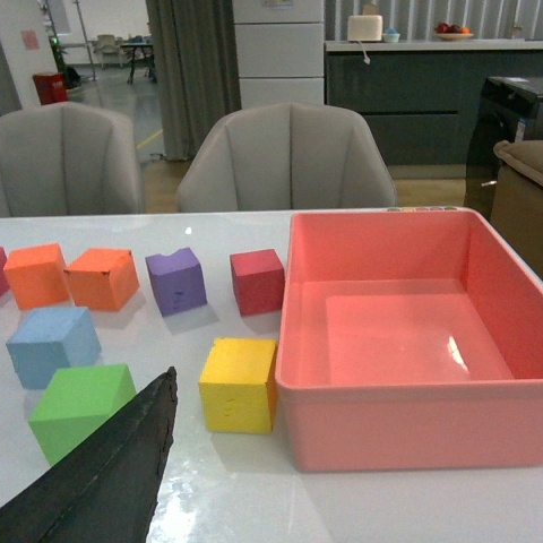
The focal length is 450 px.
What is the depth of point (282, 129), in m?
1.05
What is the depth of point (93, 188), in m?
1.04
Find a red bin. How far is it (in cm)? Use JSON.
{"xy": [421, 429], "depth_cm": 34.4}
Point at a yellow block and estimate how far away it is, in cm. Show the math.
Location: (240, 384)
Endpoints: (238, 338), (238, 432)
Apparent size = 432 - 338 = 94 px
True size: about 8.5 cm
Distance from the camera = focal length * true size / apparent size = 450 * 8.5 / 94 = 40.7 cm
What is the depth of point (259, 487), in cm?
36.8
